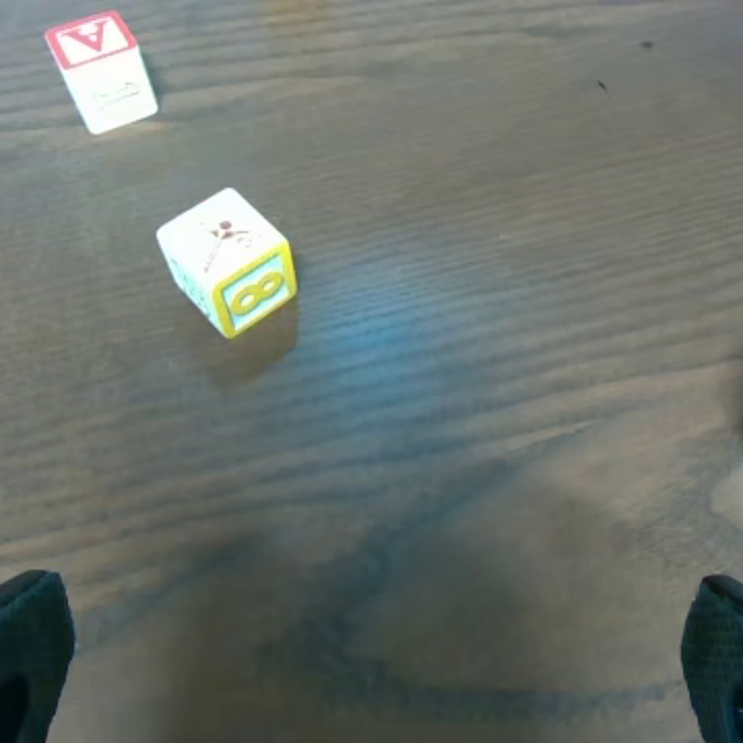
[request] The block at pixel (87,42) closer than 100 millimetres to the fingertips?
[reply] nope
